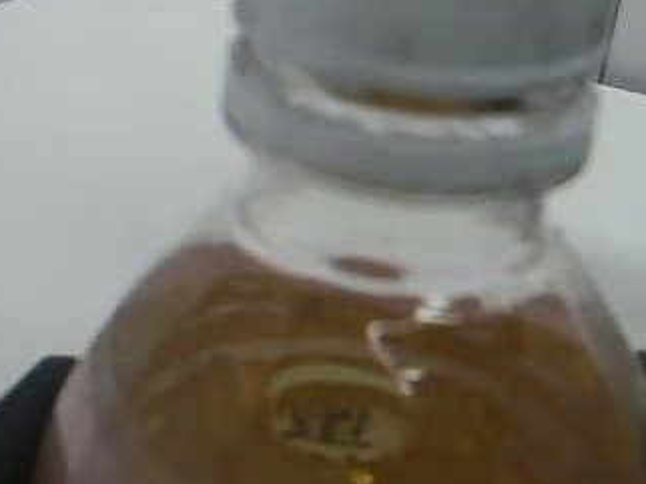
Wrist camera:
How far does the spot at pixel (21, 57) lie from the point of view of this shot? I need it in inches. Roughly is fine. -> 23 in
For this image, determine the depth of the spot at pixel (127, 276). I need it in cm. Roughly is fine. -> 39 cm
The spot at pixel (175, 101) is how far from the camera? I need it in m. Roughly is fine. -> 0.54 m
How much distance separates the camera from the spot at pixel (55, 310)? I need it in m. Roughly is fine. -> 0.37 m
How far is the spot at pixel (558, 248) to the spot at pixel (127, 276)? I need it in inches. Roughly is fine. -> 7 in
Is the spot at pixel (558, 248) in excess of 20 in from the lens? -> No
